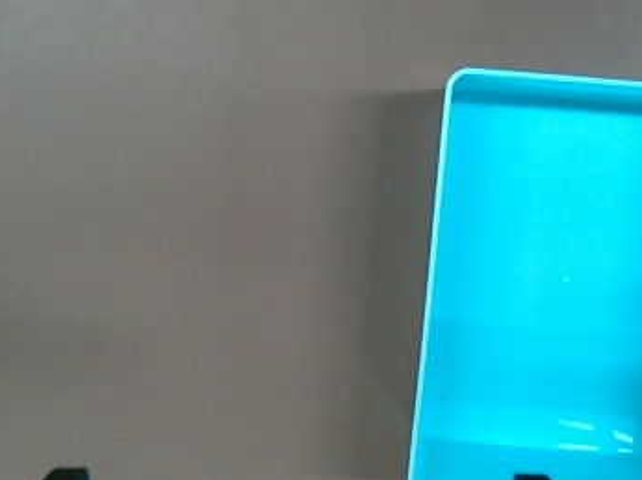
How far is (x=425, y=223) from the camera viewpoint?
21.87 inches

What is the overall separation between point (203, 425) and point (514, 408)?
0.841ft

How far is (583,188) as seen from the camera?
0.541 metres

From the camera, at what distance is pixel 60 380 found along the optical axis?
60.6 cm

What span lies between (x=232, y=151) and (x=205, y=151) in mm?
22

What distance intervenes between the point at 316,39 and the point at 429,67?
0.088 m

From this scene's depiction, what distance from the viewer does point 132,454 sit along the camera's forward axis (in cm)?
61.3

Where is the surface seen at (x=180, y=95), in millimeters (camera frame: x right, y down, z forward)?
(-107, -111, 555)

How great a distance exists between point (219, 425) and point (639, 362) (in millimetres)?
344

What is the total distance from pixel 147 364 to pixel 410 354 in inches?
8.47

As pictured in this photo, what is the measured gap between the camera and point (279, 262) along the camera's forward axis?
0.572m

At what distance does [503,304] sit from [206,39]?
308 millimetres

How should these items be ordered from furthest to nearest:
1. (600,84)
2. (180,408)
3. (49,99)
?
(180,408), (49,99), (600,84)

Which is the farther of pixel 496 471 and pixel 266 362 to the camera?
pixel 266 362

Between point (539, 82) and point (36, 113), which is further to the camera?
point (36, 113)

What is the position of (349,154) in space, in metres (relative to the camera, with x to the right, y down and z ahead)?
(0.023, -0.066, 0.551)

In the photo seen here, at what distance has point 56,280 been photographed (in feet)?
1.939

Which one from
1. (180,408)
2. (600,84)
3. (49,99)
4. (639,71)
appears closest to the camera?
(600,84)

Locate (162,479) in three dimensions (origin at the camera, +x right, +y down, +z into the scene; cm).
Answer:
(-13.3, 20.1, 61.5)

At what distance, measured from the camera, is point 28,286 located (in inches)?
23.38

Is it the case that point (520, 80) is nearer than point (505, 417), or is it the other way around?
point (520, 80)

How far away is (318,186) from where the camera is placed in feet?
1.830

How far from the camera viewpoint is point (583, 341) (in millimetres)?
564
